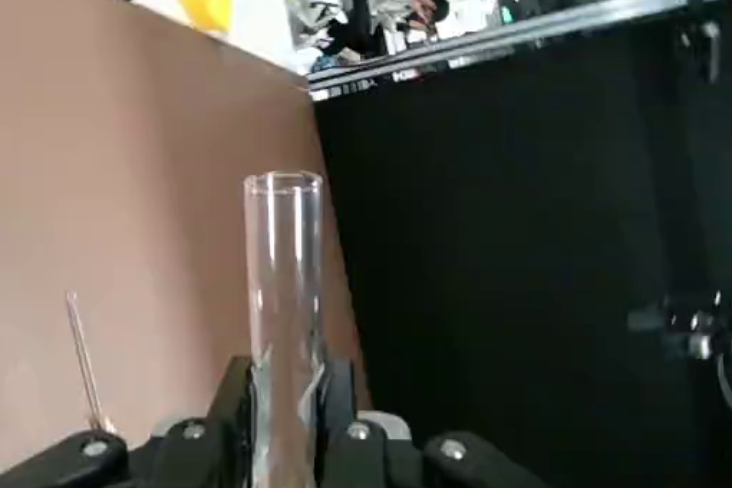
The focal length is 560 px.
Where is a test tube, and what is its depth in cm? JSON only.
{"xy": [283, 201], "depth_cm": 12.6}
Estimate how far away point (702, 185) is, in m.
1.209
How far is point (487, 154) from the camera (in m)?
1.311
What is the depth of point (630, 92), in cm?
122.3
